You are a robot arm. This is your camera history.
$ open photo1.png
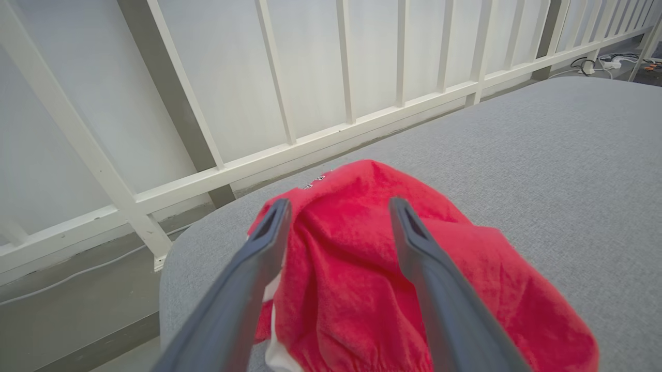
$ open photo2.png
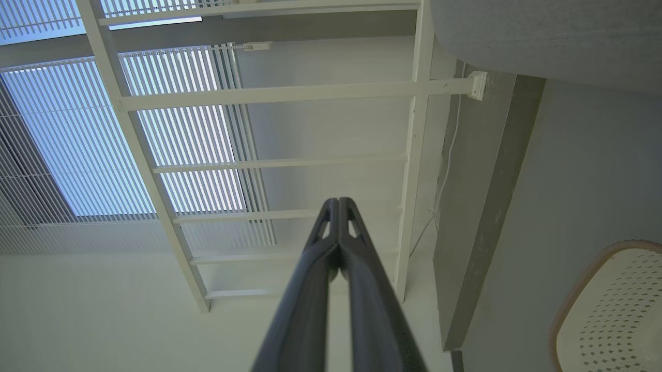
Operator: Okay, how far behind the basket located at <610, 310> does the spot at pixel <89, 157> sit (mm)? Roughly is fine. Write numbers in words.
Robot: Six hundred eighty-four millimetres.
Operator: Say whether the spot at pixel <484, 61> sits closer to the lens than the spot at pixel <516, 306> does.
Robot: Yes.
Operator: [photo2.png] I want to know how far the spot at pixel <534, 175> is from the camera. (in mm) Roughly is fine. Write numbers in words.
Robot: Six hundred millimetres.
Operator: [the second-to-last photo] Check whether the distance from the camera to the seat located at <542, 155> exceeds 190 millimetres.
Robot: Yes.
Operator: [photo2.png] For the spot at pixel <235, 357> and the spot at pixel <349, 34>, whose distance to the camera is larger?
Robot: The spot at pixel <235, 357>.
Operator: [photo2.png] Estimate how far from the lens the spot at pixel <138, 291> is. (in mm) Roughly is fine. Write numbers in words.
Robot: One thousand one hundred fifty-seven millimetres.
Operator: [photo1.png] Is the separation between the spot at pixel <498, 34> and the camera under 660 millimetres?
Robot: No.
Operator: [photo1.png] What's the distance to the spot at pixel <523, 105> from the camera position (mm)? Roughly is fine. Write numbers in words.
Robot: Three hundred seventy-seven millimetres.
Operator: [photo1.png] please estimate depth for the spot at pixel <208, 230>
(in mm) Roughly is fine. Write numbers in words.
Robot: Two hundred fifty-four millimetres.
